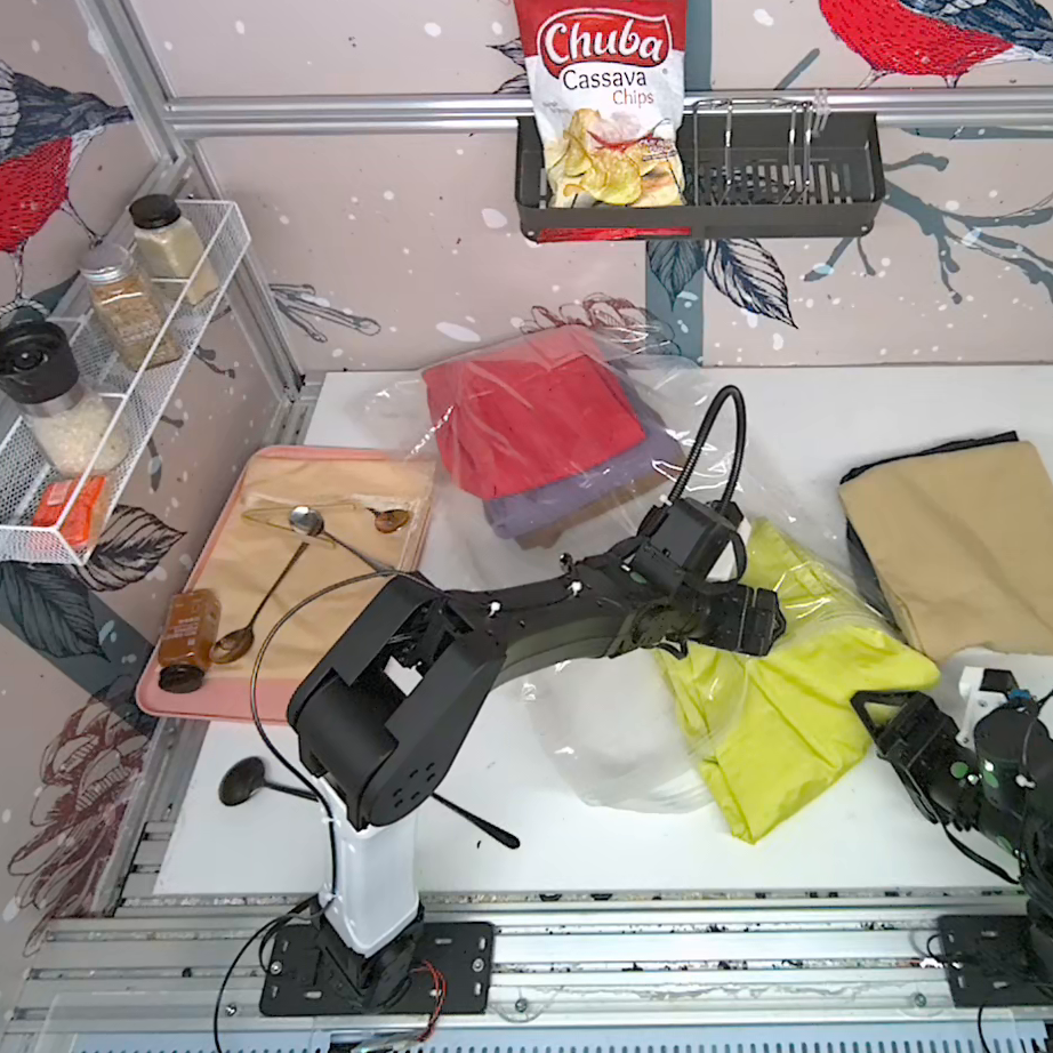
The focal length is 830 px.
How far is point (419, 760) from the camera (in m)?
0.484
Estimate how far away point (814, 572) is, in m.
0.942
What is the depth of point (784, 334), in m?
1.241
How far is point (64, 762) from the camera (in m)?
0.804
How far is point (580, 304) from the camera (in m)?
1.209
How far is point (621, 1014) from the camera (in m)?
0.735
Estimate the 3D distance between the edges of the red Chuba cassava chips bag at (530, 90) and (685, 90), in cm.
16.2
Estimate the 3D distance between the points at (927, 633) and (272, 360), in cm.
97.4
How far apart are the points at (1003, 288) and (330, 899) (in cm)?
110.2
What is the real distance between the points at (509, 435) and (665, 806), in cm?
46.7
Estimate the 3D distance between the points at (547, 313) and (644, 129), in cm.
40.3
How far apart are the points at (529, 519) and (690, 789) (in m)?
0.356
